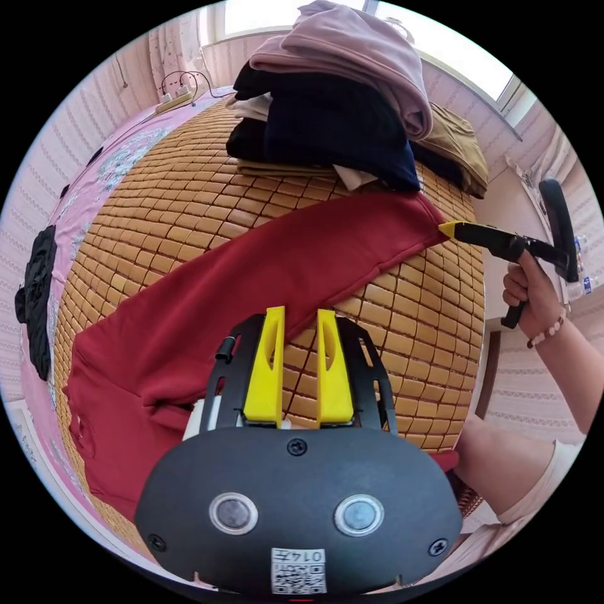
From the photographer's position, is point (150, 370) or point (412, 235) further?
point (412, 235)

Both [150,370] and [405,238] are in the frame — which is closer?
[150,370]

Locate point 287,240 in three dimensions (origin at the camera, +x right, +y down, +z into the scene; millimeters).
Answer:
(-19, -76, 189)

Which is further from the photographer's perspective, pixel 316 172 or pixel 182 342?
pixel 316 172

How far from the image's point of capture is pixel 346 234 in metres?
0.198

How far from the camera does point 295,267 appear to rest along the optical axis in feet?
0.607

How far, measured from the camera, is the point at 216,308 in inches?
6.69

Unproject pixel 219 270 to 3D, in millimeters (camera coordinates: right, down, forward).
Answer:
(-89, -39, 170)

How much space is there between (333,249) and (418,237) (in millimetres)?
134

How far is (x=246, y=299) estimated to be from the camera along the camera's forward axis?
0.576 feet

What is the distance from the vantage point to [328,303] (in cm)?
18.2

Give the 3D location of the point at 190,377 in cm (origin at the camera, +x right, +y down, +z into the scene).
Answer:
(-11.8, 7.2, 15.4)

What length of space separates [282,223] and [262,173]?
116 millimetres

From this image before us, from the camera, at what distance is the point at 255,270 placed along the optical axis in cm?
18.0

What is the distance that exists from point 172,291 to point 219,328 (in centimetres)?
7.4

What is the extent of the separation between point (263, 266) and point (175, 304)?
10.9 centimetres

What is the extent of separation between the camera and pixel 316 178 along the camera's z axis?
0.225 m

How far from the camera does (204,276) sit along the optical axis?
173 millimetres

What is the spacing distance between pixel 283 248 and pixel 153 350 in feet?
0.609

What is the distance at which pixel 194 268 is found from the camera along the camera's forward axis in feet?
0.573
